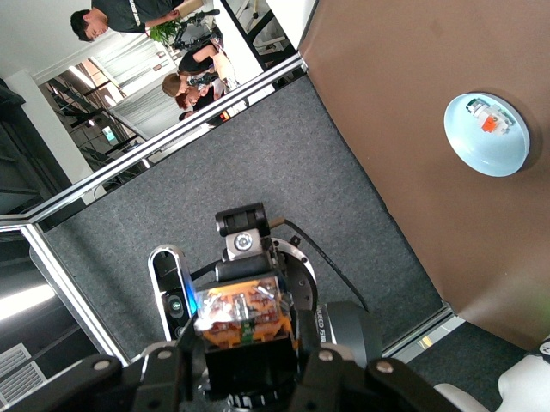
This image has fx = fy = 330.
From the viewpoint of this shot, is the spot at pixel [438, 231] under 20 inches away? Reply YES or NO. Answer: NO
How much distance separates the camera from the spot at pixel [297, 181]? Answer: 53.1 inches
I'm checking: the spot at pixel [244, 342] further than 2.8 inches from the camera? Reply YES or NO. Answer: YES
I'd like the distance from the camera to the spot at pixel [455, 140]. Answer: 28.6 inches
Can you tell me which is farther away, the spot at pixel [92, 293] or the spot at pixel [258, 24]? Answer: the spot at pixel [258, 24]
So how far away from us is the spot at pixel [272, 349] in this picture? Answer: 5.0 inches
